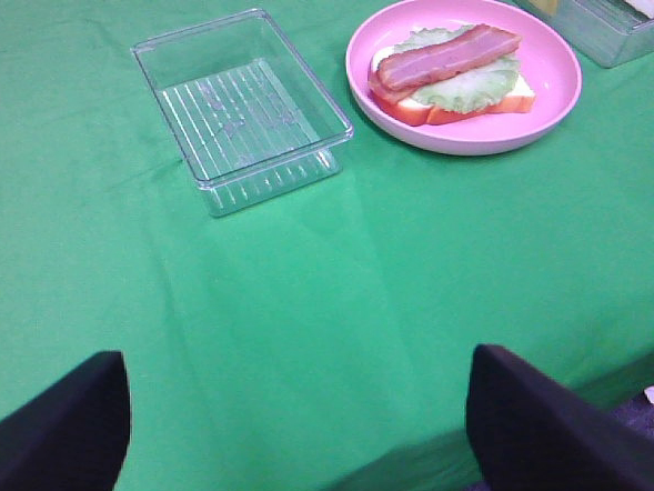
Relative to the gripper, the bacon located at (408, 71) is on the right.
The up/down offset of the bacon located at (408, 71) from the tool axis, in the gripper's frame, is 4.0 centimeters up.
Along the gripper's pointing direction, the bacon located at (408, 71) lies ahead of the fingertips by 41.3 centimeters.
